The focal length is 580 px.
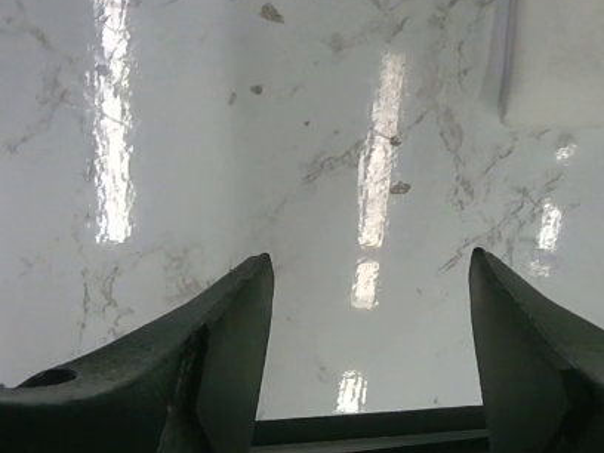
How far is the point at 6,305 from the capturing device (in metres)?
0.287

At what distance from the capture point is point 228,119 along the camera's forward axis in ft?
0.873

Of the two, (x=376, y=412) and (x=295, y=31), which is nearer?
(x=295, y=31)

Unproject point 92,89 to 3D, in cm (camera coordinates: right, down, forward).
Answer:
(-8.8, -5.8, 25.4)

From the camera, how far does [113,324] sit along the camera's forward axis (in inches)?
11.65

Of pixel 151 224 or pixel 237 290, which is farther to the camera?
pixel 151 224

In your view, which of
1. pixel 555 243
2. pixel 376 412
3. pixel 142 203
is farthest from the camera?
pixel 376 412

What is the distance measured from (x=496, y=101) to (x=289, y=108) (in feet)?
0.341

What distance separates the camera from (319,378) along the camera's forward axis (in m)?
0.328

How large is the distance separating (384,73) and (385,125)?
0.025 m

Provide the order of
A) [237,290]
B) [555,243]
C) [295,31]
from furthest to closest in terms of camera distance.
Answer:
[555,243]
[295,31]
[237,290]

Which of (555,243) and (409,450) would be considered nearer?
(555,243)

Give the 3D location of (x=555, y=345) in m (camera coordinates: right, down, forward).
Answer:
(0.038, 0.018, 0.083)

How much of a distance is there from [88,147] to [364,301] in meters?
0.155

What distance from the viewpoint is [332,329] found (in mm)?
317

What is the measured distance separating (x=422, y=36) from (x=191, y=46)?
104 millimetres

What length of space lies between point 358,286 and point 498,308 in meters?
0.199

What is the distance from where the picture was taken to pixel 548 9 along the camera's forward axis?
25.5 cm

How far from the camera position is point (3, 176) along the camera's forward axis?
0.264 meters

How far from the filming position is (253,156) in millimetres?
274

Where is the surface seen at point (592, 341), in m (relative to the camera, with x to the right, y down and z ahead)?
(0.044, 0.018, 0.085)

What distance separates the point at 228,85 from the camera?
0.260 meters

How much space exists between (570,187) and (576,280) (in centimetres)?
6.1
